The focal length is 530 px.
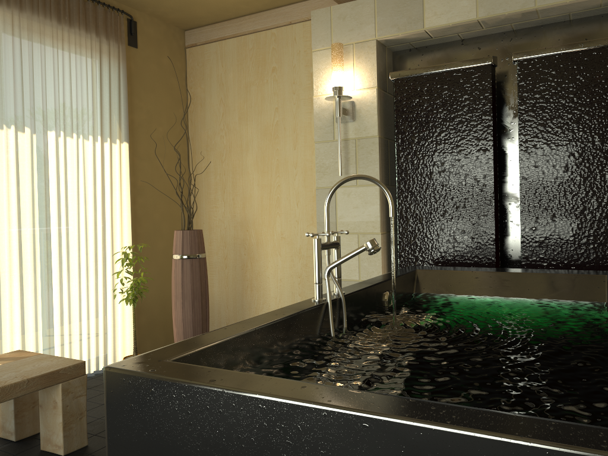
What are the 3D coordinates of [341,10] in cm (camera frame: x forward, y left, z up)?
(345, -24, 137)

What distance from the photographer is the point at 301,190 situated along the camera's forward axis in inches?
158

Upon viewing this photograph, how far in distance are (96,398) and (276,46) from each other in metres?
2.78

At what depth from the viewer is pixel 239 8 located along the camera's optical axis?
4.07 meters

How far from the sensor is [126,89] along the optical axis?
12.8ft

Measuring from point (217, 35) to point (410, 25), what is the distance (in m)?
1.80

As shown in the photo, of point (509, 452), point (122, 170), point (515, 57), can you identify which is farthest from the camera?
point (122, 170)

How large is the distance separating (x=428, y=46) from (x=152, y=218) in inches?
94.9

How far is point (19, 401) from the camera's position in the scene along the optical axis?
2558mm

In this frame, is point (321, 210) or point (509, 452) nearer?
point (509, 452)

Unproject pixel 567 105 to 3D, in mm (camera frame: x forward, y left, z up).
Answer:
(2836, -1419, 614)

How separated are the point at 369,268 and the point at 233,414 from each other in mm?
2490

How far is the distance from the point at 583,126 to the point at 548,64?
0.39 m

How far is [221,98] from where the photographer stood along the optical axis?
4.35m

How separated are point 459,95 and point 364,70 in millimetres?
637

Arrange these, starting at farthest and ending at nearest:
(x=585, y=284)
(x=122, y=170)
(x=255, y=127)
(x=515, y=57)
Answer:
(x=255, y=127) > (x=122, y=170) > (x=515, y=57) > (x=585, y=284)

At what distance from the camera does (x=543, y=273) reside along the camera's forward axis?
251 cm

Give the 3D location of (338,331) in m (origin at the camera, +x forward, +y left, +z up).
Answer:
(1.90, -0.12, -0.40)

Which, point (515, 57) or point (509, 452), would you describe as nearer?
point (509, 452)

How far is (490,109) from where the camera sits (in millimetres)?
3028

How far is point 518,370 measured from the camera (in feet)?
4.61

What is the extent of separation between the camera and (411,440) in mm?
808
